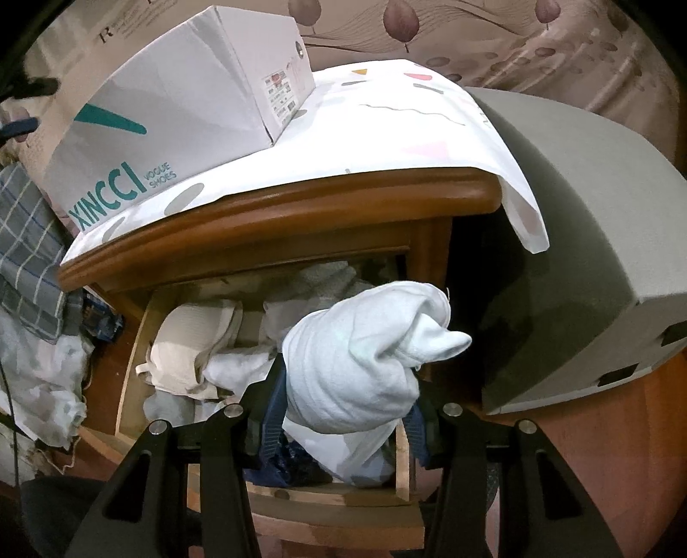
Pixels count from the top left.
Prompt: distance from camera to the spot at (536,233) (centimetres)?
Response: I'd estimate 11.7 cm.

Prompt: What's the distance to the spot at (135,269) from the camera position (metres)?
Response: Close to 0.156 m.

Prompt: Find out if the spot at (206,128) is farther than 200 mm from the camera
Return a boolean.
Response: false

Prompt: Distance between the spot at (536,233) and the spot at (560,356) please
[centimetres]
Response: About 10.9 cm, straight-line.

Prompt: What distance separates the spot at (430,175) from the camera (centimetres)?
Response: I'd estimate 10.3 cm.

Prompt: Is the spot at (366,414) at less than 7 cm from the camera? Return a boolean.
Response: false

